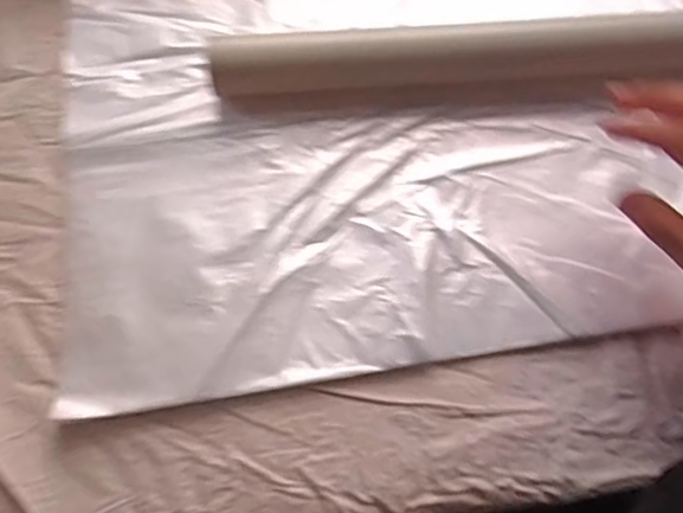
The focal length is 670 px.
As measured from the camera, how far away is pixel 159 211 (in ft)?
1.40

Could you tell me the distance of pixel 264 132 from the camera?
44.1 centimetres

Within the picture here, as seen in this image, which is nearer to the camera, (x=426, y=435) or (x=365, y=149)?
(x=426, y=435)

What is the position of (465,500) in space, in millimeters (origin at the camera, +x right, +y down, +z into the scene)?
(69, 132, 379)

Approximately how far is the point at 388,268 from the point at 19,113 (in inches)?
10.68

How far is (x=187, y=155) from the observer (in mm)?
439

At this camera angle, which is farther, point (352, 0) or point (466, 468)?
point (352, 0)

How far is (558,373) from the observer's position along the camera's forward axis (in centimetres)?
39.2

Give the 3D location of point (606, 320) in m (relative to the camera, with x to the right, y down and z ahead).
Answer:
(0.156, 0.036, 0.395)

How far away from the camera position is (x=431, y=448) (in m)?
0.38

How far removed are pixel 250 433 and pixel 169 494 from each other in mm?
53

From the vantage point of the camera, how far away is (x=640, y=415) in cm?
38.1

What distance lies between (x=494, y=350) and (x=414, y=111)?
16.4cm

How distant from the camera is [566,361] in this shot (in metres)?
0.39

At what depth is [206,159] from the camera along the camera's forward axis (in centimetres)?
43.7

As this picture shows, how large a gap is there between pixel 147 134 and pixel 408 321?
0.21 meters

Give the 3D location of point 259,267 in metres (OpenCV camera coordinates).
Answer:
(-0.049, 0.005, 0.410)

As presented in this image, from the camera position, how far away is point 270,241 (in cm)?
41.6

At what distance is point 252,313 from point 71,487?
0.13 meters

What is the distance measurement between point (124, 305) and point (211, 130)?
12.4 centimetres
